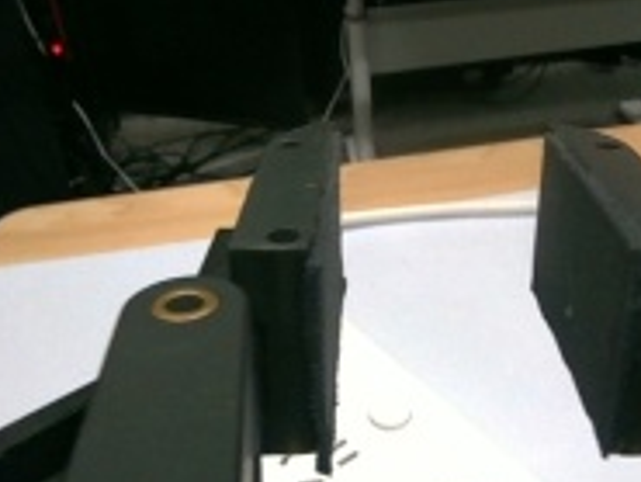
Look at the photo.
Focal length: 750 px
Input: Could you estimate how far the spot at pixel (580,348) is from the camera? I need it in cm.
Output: That's 9.7 centimetres.
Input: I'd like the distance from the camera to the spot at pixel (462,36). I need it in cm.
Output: That's 181.7 centimetres.
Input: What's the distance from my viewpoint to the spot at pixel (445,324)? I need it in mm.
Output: Approximately 338 millimetres.
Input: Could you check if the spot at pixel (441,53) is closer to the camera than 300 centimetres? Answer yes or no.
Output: yes
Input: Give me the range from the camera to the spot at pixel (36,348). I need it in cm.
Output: 35.6 centimetres, roughly.
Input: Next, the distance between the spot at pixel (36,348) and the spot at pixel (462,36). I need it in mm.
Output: About 1634 millimetres.
